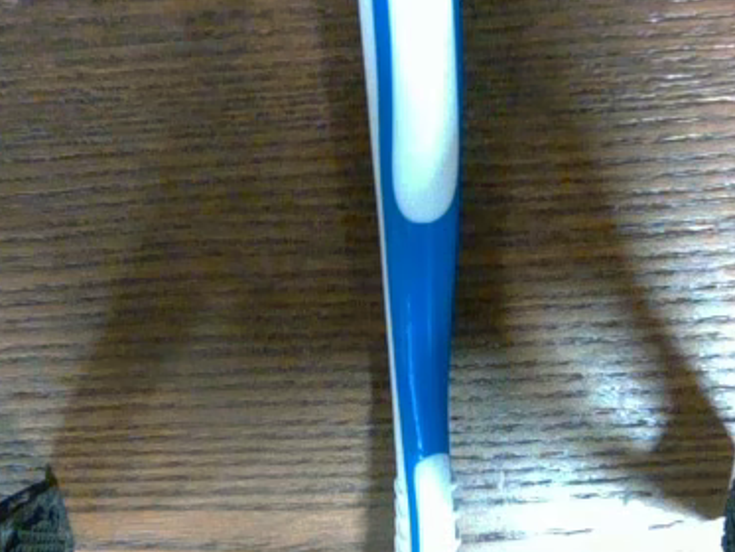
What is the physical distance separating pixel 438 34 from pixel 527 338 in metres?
0.043

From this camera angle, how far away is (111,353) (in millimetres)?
88

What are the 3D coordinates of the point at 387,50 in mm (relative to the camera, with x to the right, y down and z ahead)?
(2, -24, 67)

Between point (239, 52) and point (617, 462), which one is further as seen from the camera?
point (617, 462)

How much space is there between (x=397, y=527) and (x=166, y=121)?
0.224 ft

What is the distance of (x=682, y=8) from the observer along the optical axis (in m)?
0.074

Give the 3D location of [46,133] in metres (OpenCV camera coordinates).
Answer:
(-0.039, -0.017, 0.078)

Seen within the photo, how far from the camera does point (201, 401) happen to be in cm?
9.1

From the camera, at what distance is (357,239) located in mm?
83

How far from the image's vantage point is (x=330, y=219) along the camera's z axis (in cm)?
8.2

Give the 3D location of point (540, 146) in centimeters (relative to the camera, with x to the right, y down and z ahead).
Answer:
(2.2, -1.6, 7.9)

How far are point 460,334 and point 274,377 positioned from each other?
1.05 inches

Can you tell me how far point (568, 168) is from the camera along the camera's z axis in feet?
0.263

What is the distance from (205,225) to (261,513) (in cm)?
4.6

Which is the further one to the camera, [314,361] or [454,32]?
[314,361]

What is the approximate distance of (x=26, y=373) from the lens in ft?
0.292

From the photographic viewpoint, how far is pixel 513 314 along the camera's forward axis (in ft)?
0.286

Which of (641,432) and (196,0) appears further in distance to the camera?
(641,432)

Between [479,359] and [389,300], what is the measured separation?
18 mm

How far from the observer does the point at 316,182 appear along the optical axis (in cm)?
8.0

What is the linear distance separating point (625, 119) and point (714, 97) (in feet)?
0.037
